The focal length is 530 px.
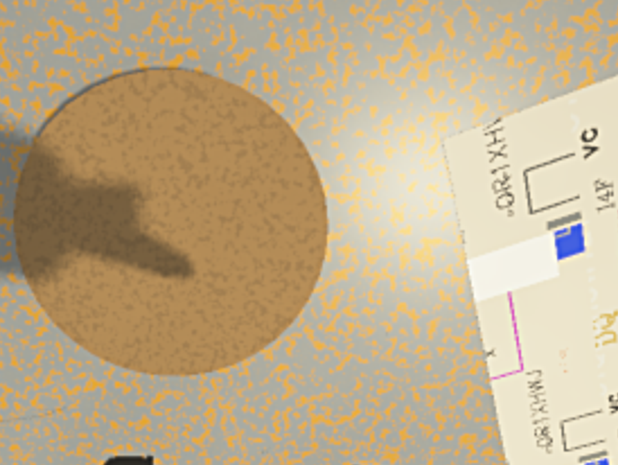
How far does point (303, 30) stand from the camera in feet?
0.540

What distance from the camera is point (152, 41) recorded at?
0.156 metres

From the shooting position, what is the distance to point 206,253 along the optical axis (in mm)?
171

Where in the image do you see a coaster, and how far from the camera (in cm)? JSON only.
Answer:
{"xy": [170, 222], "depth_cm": 16.6}

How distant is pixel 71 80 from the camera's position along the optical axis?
15.3 centimetres

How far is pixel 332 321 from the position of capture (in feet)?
0.628

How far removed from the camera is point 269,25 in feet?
0.532

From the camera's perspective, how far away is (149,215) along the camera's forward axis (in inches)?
6.47
